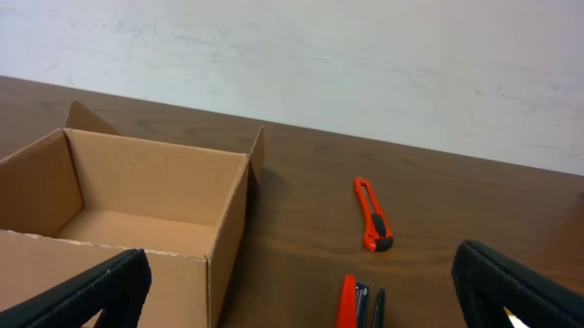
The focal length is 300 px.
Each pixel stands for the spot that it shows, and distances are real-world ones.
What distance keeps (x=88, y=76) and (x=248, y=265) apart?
1.958ft

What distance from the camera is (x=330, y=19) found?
1.706ft

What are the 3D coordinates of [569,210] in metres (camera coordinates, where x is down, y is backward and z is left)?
(0.077, -0.477, -0.456)

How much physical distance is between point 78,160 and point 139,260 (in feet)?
0.966

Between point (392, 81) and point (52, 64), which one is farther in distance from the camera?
point (52, 64)

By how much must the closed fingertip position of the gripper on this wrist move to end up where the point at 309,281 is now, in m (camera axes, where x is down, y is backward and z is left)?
(0.084, -0.201, -0.021)

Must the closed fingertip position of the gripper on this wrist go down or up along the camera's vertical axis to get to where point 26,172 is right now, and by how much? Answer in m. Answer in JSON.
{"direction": "up", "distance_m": 0.026}

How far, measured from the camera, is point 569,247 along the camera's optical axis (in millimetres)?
394

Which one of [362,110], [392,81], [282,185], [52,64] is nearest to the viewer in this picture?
[282,185]

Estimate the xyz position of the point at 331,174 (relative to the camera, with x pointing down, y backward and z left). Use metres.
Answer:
(0.019, -0.478, -0.068)

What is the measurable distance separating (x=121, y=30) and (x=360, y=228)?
0.581 m

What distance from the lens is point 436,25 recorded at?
503mm

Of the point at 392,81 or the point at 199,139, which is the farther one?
the point at 392,81

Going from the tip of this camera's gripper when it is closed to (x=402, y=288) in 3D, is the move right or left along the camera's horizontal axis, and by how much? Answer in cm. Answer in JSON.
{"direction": "right", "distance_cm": 11.7}

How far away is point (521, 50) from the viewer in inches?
19.86

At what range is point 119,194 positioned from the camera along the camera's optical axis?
12.95 inches

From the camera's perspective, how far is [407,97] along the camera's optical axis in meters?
0.571

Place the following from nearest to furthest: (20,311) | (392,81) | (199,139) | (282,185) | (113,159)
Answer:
(20,311)
(113,159)
(282,185)
(199,139)
(392,81)

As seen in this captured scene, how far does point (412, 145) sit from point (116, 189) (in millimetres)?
541

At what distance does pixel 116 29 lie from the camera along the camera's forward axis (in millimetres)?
579

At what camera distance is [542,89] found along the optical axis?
53.1 centimetres

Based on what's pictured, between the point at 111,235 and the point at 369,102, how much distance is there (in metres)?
0.483

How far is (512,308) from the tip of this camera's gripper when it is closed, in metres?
0.058

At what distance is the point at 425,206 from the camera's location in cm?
43.4

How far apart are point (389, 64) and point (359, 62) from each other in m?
0.055

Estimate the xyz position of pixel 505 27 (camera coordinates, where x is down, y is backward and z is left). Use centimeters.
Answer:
(-22.7, -49.1, -36.3)

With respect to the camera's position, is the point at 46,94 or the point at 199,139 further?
the point at 46,94
